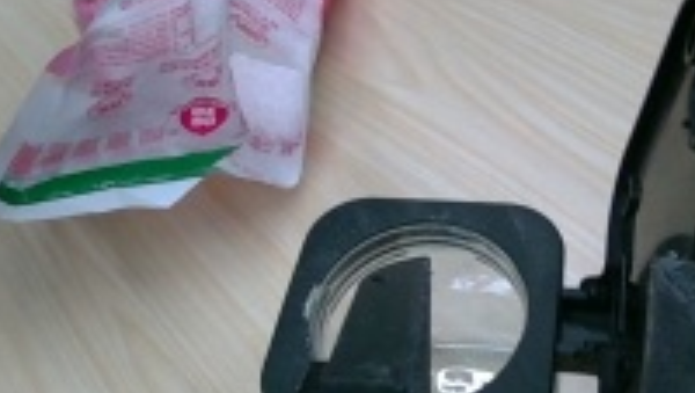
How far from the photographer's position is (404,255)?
0.219 metres

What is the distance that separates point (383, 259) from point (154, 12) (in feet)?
0.769

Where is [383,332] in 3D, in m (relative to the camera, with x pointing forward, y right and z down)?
(0.083, 0.004, 0.015)

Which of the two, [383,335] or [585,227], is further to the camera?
[585,227]

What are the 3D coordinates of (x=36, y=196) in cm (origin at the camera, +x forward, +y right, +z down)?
(29.3, -10.9, 0.1)

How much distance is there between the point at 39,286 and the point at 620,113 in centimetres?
26.4

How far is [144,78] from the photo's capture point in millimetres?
365

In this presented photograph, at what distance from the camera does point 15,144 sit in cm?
32.5

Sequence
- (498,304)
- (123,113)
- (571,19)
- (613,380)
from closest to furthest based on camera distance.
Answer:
(613,380)
(498,304)
(123,113)
(571,19)

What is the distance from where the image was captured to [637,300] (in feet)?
0.527

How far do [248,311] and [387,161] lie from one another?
9.1 cm

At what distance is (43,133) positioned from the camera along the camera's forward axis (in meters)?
0.335

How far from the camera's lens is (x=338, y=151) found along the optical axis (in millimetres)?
356

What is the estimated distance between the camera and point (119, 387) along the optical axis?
0.300m

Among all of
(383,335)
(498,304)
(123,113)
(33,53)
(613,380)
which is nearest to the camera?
(383,335)

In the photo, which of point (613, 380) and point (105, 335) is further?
point (105, 335)

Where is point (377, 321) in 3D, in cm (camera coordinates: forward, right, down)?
(8.6, 0.4, 1.4)

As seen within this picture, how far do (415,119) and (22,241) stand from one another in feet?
0.601

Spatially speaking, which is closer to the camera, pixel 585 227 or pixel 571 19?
pixel 585 227

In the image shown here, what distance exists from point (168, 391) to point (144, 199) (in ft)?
0.237

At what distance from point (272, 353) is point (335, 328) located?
0.059 ft

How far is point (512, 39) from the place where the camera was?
38.1cm

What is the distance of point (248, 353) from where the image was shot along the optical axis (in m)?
0.296
